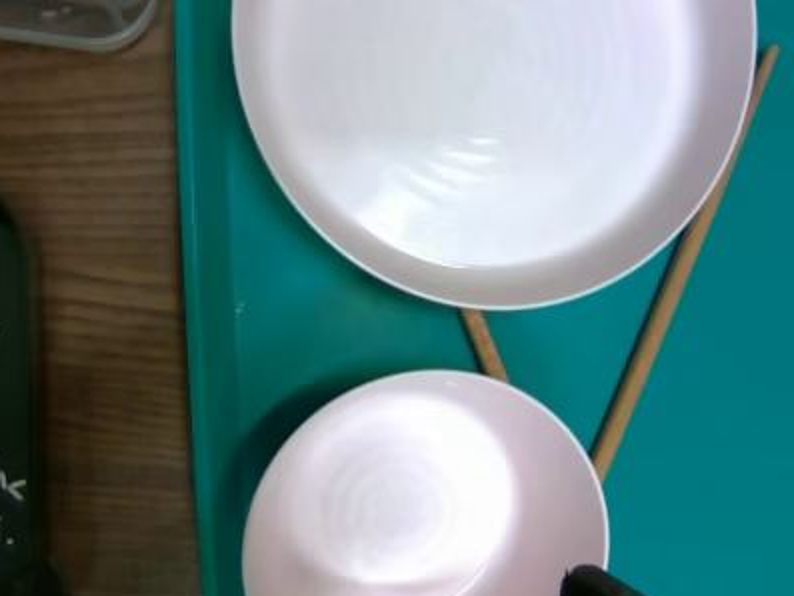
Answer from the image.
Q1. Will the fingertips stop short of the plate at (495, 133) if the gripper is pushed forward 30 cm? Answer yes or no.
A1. no

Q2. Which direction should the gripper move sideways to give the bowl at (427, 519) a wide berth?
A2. left

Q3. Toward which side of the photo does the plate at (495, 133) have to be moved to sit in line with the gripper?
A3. left

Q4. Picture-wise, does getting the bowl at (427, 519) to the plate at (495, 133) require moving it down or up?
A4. up

